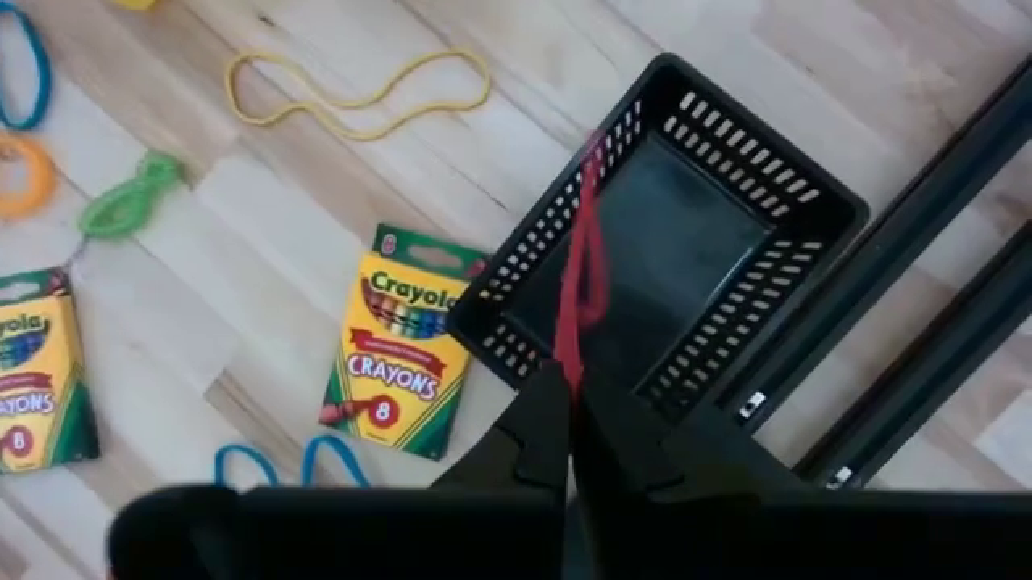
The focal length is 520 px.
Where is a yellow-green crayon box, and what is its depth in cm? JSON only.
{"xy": [399, 368], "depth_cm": 28.2}
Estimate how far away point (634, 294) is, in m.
0.278
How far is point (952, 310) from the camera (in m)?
0.261
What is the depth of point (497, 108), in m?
0.286
